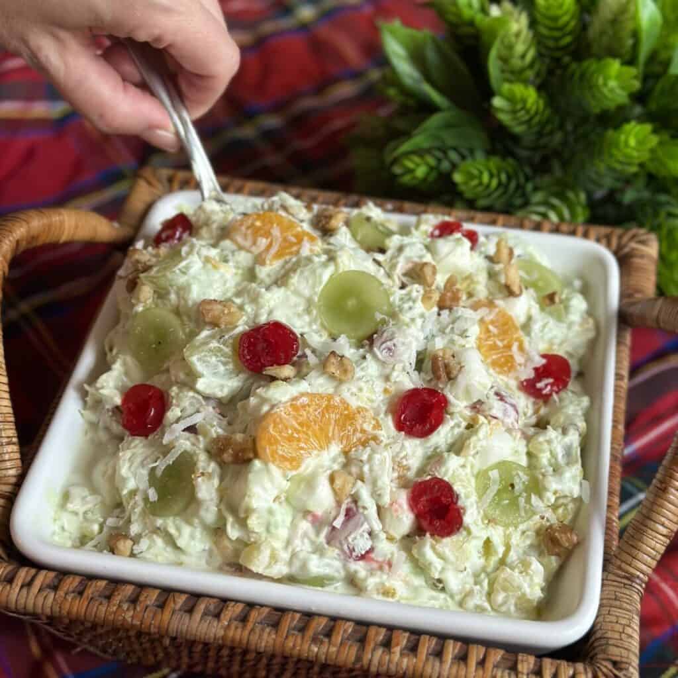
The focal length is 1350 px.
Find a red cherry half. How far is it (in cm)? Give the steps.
Position in the image: (267, 346)
Opposite edges: (238, 355), (298, 337)
Apparent size = sqrt((298 - 238)**2 + (355 - 337)**2) = 63 px
Physical size ~ 2.1 cm
Depth = focal length * physical size / apparent size = 1350 * 2.1 / 63 = 45.0 cm
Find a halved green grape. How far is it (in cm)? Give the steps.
Position in the image: (353, 304)
Opposite edges: (318, 310), (389, 298)
Apparent size = sqrt((389 - 318)**2 + (310 - 298)**2) = 72 px
Physical size ~ 2.5 cm
Depth = focal length * physical size / apparent size = 1350 * 2.5 / 72 = 46.9 cm
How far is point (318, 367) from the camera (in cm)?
46.1
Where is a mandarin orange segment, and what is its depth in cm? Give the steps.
Position in the image: (312, 428)
Opposite edges: (256, 441), (374, 418)
Apparent size = sqrt((374 - 256)**2 + (441 - 418)**2) = 120 px
Physical size ~ 4.0 cm
Depth = focal length * physical size / apparent size = 1350 * 4.0 / 120 = 45.0 cm
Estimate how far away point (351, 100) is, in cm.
73.2
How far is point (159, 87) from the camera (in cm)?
52.7
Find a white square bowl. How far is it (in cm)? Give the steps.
Position in the image: (442, 622)
Opposite edges: (15, 504), (604, 472)
Apparent size = sqrt((604 - 15)**2 + (504 - 472)**2) = 590 px
Physical size ~ 19.6 cm
Depth = focal length * physical size / apparent size = 1350 * 19.6 / 590 = 44.8 cm
